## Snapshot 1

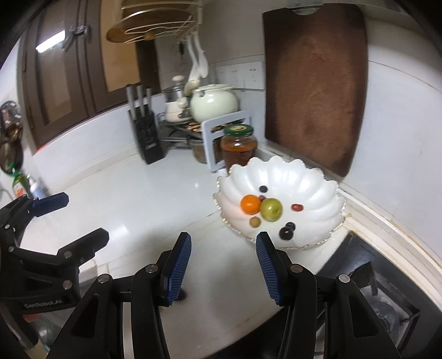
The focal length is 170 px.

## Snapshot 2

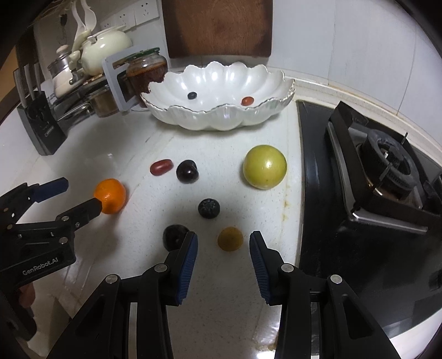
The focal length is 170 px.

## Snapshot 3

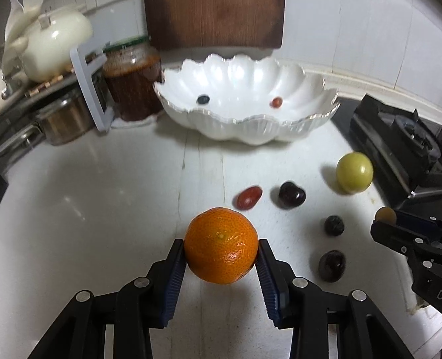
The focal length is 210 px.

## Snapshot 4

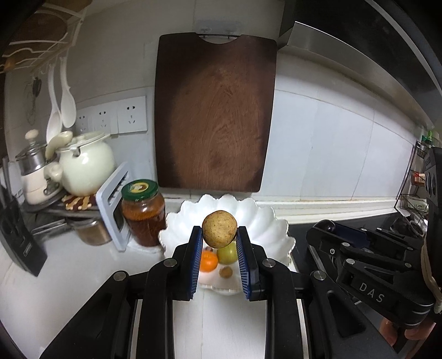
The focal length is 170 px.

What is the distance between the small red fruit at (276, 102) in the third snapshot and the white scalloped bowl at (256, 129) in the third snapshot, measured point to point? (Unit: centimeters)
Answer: 15.3
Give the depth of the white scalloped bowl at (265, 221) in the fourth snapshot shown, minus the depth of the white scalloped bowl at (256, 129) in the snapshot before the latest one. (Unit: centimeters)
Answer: 20.8
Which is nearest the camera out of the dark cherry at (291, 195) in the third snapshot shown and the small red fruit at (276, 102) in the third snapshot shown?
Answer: dark cherry
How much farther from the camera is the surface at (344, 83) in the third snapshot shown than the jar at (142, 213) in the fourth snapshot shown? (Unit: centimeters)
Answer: 9.8
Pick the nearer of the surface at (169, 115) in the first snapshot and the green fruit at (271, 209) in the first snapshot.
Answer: green fruit at (271, 209) in the first snapshot
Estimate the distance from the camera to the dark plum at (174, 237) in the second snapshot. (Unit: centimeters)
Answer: 14.2
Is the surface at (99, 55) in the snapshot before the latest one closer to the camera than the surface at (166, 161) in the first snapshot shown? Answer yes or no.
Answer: yes
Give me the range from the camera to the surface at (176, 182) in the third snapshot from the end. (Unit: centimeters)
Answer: 20.9
